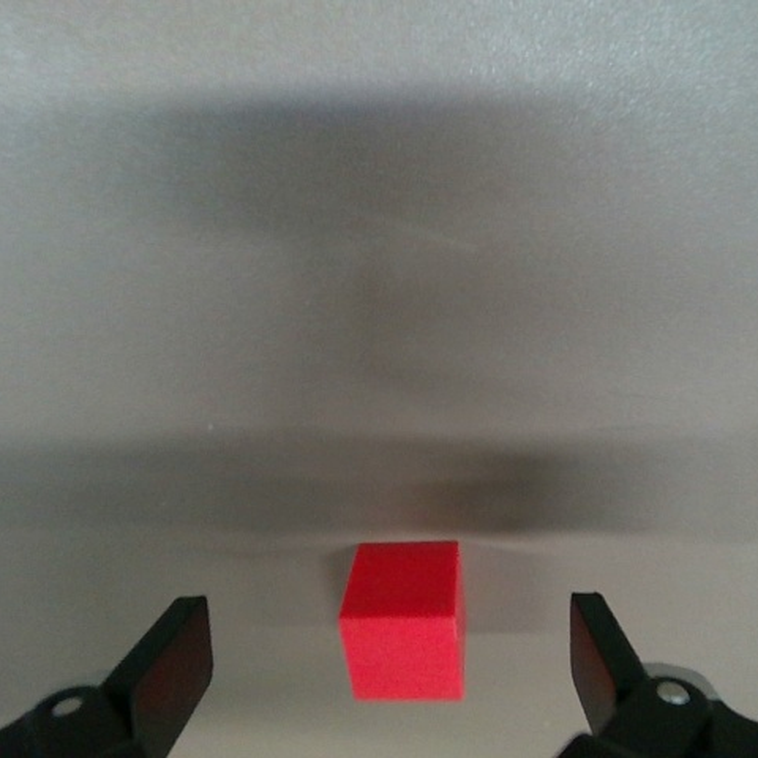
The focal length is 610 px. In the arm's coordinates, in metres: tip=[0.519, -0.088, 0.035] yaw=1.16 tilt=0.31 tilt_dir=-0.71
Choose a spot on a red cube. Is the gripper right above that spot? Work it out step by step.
Red cube: at (401, 611)
Where the gripper would land: (409, 507)
Error right in the image ≈ 0.000 m
Error up in the image ≈ -0.016 m
Image right, in the arm's axes = (cos(yaw), sin(yaw)) = (cos(1.16), sin(1.16)) = (0.399, 0.917)
Image up, in the arm's axes = (-sin(yaw), cos(yaw)) = (-0.917, 0.399)
Move = error right × image right + error up × image up = 0.000 × (0.399, 0.917) + (-0.016) × (-0.917, 0.399) = (0.015, -0.006) m
Target = tip + move = (0.519, -0.088) + (0.015, -0.006) = (0.534, -0.094) m
Distance to move = √(0.015² + (-0.006)²) = 0.016 m
Lined up (within 0.02 m)? 0.016 < 0.02, so yes
